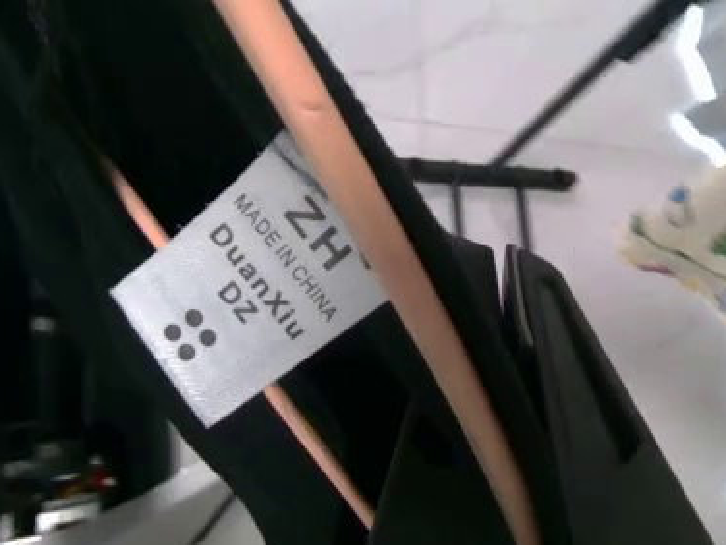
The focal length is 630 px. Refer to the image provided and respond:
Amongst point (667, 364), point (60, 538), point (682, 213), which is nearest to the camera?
point (682, 213)

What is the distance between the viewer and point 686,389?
1.226 m

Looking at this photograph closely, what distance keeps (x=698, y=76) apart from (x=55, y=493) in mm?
1495

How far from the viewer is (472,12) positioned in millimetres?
1334

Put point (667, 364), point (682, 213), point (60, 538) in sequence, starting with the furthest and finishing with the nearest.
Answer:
point (667, 364) → point (60, 538) → point (682, 213)

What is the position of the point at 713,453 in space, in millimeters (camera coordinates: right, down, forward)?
(724, 375, 1203)

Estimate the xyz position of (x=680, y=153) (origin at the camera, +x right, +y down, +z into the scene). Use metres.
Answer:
(0.733, -0.277, 1.368)

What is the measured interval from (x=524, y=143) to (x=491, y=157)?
7.74 inches

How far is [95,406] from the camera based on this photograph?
797 millimetres

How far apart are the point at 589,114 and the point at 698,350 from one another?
567mm

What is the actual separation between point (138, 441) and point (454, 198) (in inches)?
28.23

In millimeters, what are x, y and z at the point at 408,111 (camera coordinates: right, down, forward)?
(91, -321, 1248)

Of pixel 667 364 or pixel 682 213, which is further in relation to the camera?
pixel 667 364

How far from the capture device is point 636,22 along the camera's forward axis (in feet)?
2.538

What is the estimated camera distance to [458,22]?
132.2cm

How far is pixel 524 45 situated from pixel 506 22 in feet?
0.208

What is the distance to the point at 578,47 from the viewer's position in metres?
1.375

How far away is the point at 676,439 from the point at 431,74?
0.900 meters

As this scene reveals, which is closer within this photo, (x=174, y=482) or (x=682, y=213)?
(x=682, y=213)

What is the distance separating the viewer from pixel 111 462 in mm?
809

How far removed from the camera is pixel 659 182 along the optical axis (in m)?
1.337

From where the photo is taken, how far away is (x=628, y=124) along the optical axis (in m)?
1.356

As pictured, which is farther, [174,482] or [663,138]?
[663,138]
